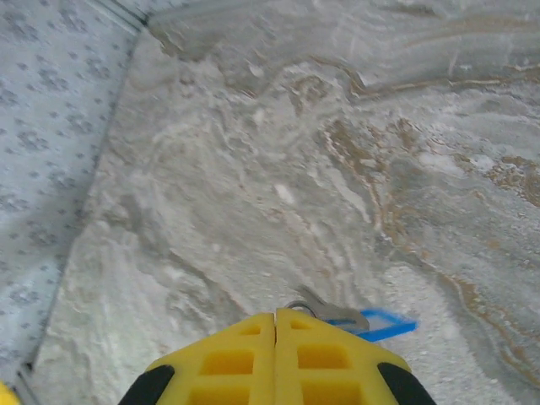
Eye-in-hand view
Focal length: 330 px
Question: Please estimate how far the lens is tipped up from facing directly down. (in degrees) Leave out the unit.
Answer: 37

